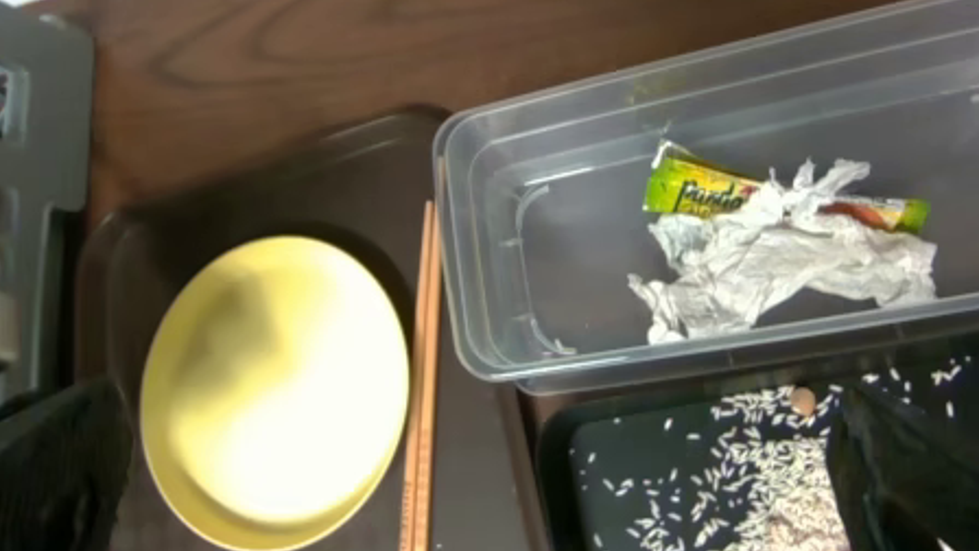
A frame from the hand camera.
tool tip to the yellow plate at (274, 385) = 39 centimetres.
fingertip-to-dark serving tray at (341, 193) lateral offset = 9 centimetres left.
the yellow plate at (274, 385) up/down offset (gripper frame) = 23 centimetres down.
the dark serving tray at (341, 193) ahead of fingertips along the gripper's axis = 36 centimetres.
